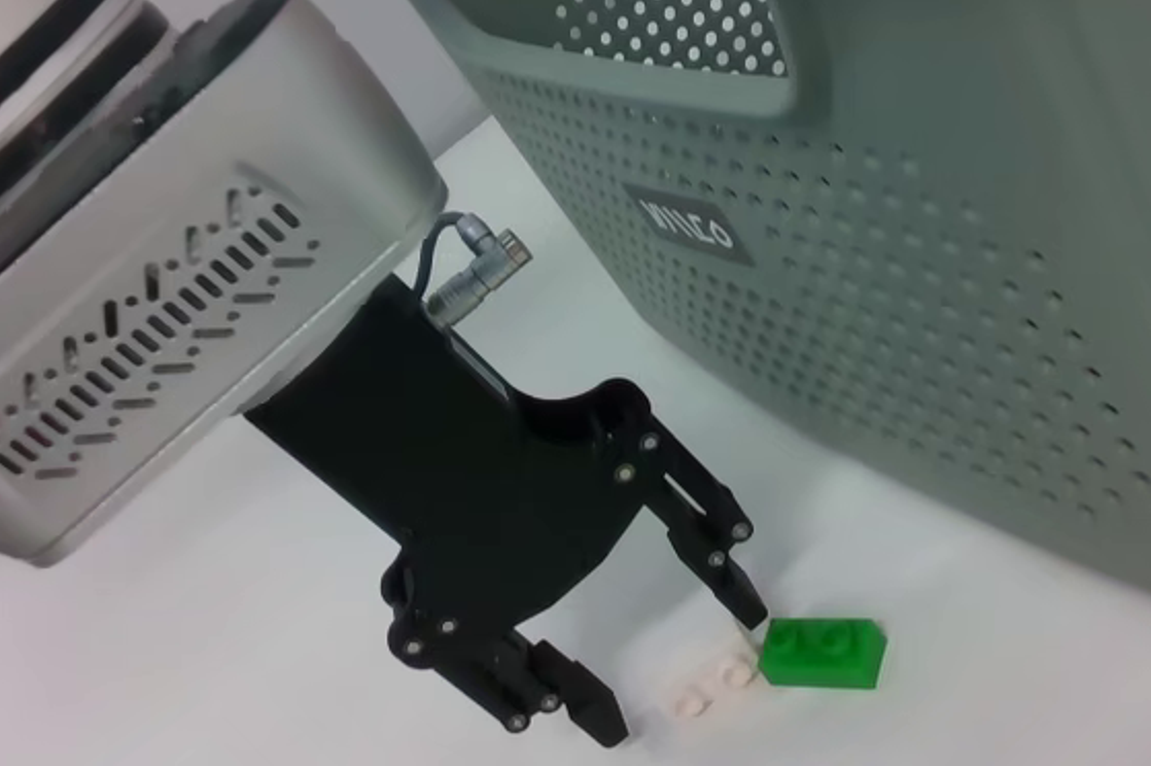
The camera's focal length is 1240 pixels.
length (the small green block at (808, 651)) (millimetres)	33
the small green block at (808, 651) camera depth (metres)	0.33
